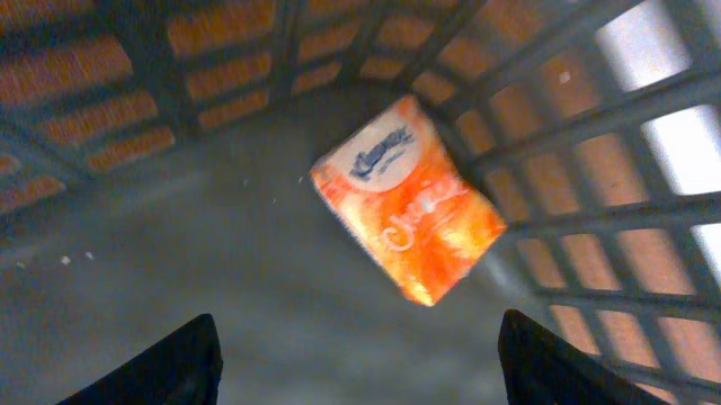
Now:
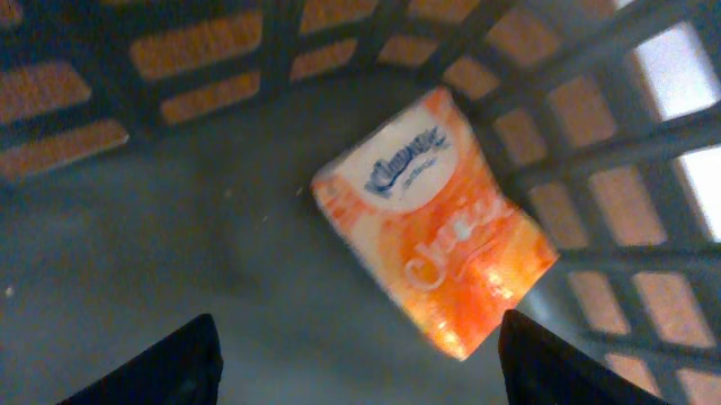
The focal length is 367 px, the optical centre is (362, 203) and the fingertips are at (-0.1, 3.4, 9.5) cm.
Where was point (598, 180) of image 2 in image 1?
[532, 164]
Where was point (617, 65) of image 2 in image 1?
[535, 77]
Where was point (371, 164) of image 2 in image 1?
[354, 156]
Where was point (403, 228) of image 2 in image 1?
[379, 204]
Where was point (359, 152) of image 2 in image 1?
[346, 147]
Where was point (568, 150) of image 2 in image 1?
[510, 141]
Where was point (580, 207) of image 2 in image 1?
[521, 186]
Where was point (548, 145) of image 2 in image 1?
[495, 138]
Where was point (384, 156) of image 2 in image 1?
[364, 150]
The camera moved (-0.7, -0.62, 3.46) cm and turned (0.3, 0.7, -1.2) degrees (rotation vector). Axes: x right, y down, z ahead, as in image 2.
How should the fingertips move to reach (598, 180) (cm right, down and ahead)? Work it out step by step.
In image 1: (532, 164)
Lens distortion: small
With the camera's turn undone = (532, 164) rotated by (-0.3, -0.7, 1.2) degrees = (527, 170)
Parallax in x = 527 - 598 = -71 px
Pixels from centre = 527 - 362 = 165 px
Depth = (focal length * move right - pixels from centre * move ahead) / parallax = (367 * (-0.7) - 165 * 3.46) / (-71) = (-256.9 - 570.9) / (-71) = -827.8 / (-71) = 11.7 cm
Right of the camera = (x - centre x) * depth / focal length = (598 - 362) * 11.7 / 367 = 7.5 cm
Down from the camera = (y - centre y) * depth / focal length = (180 - 203) * 11.7 / 367 = -0.7 cm
Offset = (right, down, depth) - fingertips = (7.5, -0.7, 11.7) - (-0.1, 3.4, 9.5) = (7.6, -4.1, 2.2) cm
If I closed now, would that point be between the fingertips? no
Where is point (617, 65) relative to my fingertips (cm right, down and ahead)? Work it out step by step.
In image 1: (535, 77)
Lens distortion: small
With the camera's turn undone = (535, 77) rotated by (-0.3, -0.7, 1.2) degrees = (532, 83)
Parallax in x = 532 - 617 = -85 px
Pixels from centre = 532 - 362 = 170 px
Depth = (focal length * move right - pixels from centre * move ahead) / parallax = (367 * (-0.7) - 170 * 3.46) / (-85) = (-256.9 - 588.2) / (-85) = -845.1 / (-85) = 9.9 cm
Right of the camera = (x - centre x) * depth / focal length = (617 - 362) * 9.9 / 367 = 6.9 cm
Down from the camera = (y - centre y) * depth / focal length = (65 - 203) * 9.9 / 367 = -3.7 cm
Offset = (right, down, depth) - fingertips = (6.9, -3.7, 9.9) - (-0.1, 3.4, 9.5) = (7.0, -7.1, 0.4) cm
If I closed now, would that point be between the fingertips? no
